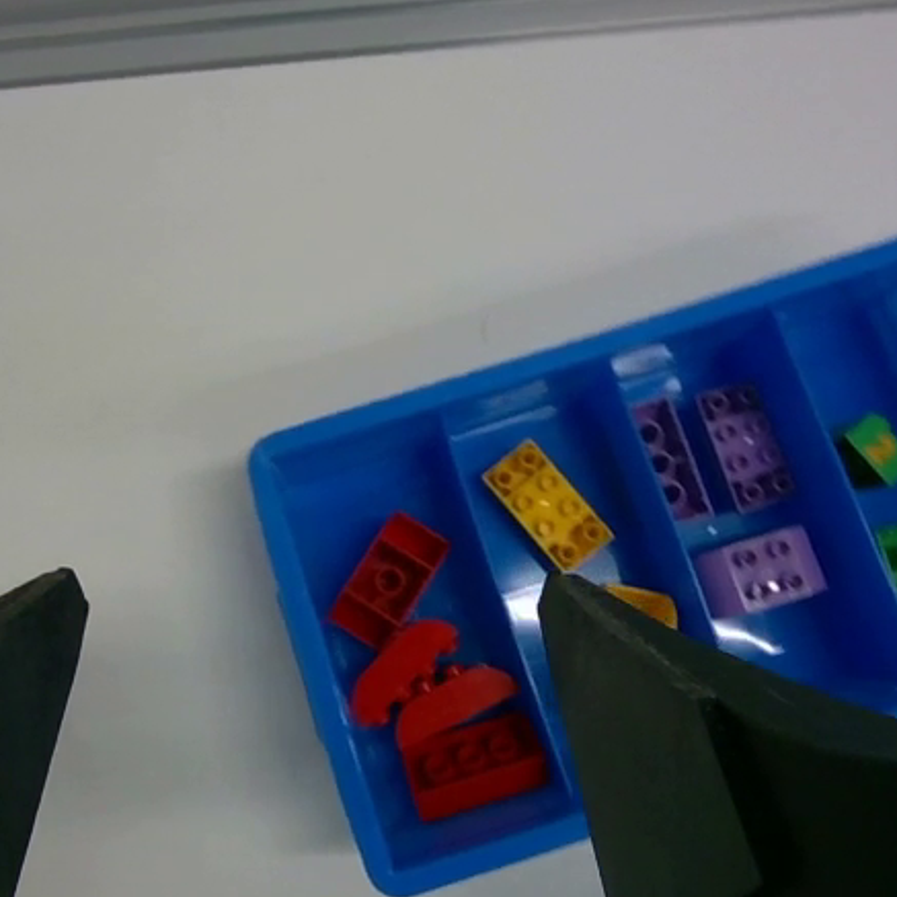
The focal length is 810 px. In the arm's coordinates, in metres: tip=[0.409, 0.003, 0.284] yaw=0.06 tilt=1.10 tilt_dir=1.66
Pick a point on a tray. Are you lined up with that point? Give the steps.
Tray: at (877, 335)
Spot straight below the gripper: (357, 644)
Error right in the picture ≈ 0.278 m
Error up in the picture ≈ 0.158 m
Picture right, in the arm's axes = (cos(yaw), sin(yaw)) = (cos(0.06), sin(0.06)) = (0.998, 0.060)
Picture up, in the arm's axes = (-sin(yaw), cos(yaw)) = (-0.060, 0.998)
Move = error right · picture right + error up · picture up = 0.278 · (0.998, 0.060) + 0.158 · (-0.060, 0.998) = (0.268, 0.174) m
Goal = tip + move = (0.409, 0.003) + (0.268, 0.174) = (0.677, 0.177) m
Length of the move = √(0.268² + 0.174²) = 0.320 m
Lined up (within 0.02 m)? 0.320 ≥ 0.02, so no
